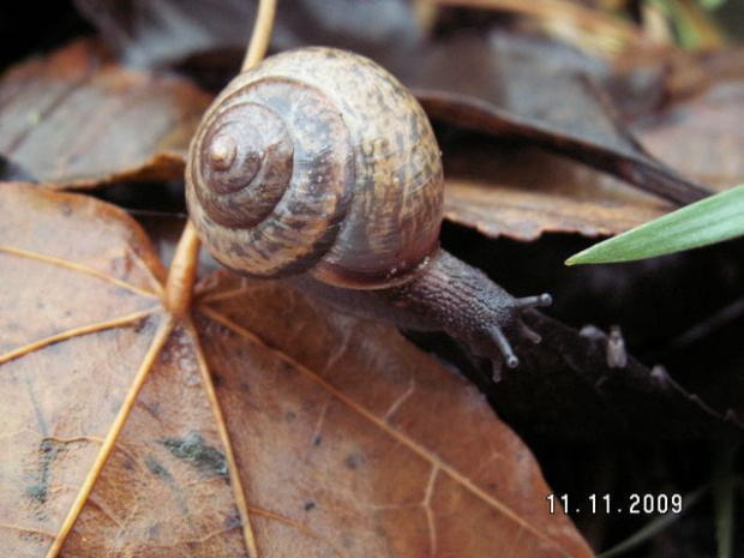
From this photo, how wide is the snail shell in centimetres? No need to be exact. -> about 2 cm
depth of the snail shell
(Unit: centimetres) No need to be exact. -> about 9 cm
